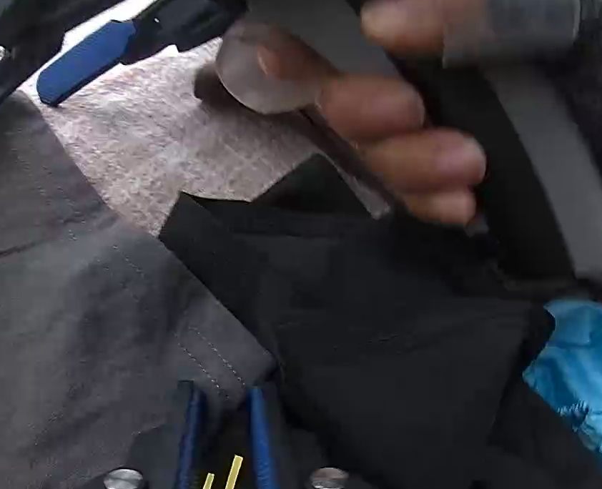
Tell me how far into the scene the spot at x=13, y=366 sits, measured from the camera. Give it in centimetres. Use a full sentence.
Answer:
The depth of the spot at x=13, y=366 is 10.6 centimetres.
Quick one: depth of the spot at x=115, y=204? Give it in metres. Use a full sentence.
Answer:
The spot at x=115, y=204 appears at a camera distance of 0.176 metres.
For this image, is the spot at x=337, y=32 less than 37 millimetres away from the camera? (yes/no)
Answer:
no
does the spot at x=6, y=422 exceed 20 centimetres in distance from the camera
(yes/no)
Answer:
no
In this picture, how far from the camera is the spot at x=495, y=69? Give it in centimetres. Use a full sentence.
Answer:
Seen from the camera, the spot at x=495, y=69 lies at a depth of 7.9 centimetres.
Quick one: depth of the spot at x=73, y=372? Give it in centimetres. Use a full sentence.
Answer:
The range from the camera to the spot at x=73, y=372 is 11.1 centimetres.
